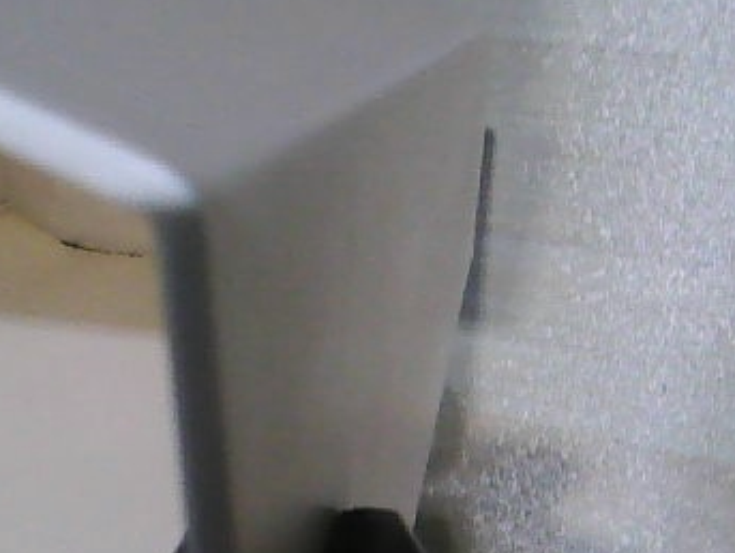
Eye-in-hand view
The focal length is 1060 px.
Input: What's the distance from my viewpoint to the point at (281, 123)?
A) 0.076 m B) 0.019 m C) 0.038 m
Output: A)
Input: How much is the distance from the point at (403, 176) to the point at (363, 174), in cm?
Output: 2.1 cm
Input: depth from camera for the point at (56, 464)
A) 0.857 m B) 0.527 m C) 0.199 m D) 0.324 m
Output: D)
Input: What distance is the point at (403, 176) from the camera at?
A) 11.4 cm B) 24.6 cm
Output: A)
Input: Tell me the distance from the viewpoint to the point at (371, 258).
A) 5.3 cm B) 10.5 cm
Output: B)
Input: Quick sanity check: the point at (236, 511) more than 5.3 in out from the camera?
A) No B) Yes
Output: A)
